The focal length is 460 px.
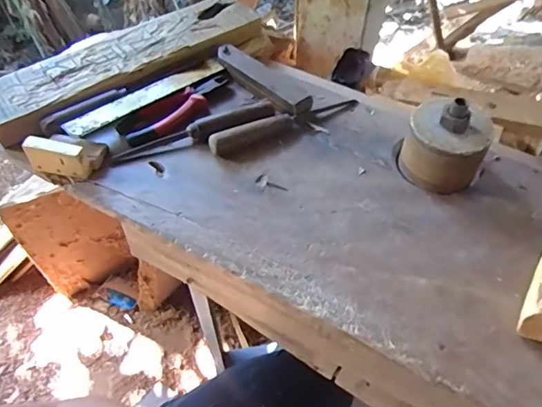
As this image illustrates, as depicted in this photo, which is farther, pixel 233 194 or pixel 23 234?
pixel 23 234

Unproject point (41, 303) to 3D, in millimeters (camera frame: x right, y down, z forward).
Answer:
(-710, 310, 1424)

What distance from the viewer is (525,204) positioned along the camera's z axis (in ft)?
1.898

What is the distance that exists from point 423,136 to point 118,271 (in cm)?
112.1

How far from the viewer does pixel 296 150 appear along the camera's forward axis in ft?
2.124

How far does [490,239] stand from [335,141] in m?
0.243

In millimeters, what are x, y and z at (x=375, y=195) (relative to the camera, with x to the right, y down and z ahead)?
(136, -10, 589)

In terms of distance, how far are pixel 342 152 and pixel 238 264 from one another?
0.227m

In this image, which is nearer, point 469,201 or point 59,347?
point 469,201

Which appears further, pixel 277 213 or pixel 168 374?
pixel 168 374

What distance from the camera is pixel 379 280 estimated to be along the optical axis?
1.688 feet

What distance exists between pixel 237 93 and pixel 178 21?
0.617 ft

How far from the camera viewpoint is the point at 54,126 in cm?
65.5

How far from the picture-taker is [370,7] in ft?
2.826

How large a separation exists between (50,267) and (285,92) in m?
0.920

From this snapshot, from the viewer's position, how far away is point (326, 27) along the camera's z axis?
0.938 meters

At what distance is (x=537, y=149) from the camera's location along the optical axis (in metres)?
0.734

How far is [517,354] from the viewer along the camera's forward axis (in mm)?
458

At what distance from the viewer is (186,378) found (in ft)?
3.950

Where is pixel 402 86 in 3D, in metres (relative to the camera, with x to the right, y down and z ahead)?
(0.241, -0.213, 0.831)

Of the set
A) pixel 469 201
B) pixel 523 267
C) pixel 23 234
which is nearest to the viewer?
pixel 523 267

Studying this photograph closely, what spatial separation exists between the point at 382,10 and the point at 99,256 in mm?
978

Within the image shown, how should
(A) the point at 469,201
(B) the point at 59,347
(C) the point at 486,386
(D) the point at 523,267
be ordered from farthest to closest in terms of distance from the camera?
(B) the point at 59,347
(A) the point at 469,201
(D) the point at 523,267
(C) the point at 486,386
